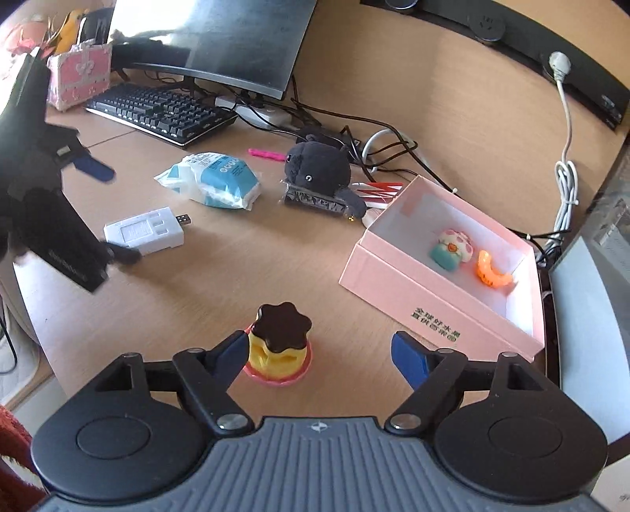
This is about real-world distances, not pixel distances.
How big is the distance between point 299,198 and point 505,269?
0.302 m

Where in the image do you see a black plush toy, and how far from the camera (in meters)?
[318,168], 0.346 meters

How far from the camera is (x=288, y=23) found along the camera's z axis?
1.139 feet

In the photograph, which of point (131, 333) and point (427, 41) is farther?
point (427, 41)

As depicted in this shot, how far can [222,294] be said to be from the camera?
244 mm

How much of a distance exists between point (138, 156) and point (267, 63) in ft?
0.847

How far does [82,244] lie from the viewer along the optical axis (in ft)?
0.512

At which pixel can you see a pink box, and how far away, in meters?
(442,310), 0.235 meters

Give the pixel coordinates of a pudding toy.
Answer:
(280, 346)

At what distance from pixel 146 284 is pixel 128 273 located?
24mm

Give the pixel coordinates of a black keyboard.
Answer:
[166,112]

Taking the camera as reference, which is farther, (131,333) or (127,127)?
(127,127)

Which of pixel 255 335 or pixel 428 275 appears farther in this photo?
pixel 428 275

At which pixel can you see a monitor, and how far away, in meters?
(220, 44), 0.418 meters

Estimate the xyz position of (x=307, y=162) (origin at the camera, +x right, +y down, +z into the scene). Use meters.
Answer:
(-0.015, -0.132, 0.345)

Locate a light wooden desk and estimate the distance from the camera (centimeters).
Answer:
[289, 262], 29.0 centimeters

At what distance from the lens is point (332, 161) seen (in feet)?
1.150

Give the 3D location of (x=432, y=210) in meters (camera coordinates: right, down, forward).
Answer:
(0.156, -0.082, 0.382)

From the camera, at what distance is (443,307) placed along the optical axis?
23.4 centimetres

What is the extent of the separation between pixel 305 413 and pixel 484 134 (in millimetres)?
476

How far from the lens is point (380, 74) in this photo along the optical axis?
434 mm

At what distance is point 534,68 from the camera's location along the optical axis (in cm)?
27.7

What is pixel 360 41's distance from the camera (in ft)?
1.362
